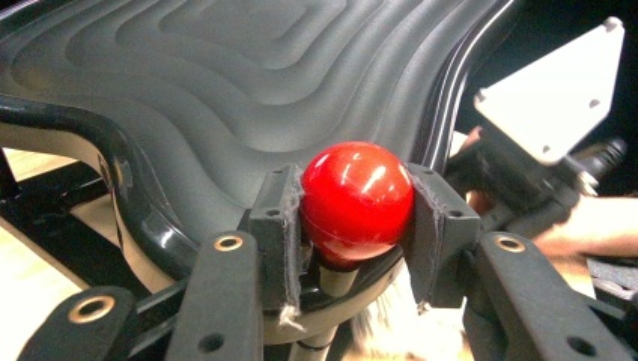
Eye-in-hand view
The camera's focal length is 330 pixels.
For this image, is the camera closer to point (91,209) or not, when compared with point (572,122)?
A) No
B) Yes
A
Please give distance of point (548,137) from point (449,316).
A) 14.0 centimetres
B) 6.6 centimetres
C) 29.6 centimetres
A
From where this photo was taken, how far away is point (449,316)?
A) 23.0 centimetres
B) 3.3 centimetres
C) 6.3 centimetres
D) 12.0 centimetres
A
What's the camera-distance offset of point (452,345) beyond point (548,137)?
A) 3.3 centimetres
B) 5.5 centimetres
B
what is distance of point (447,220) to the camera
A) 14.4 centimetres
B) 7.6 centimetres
B
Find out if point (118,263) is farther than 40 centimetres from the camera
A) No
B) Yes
A
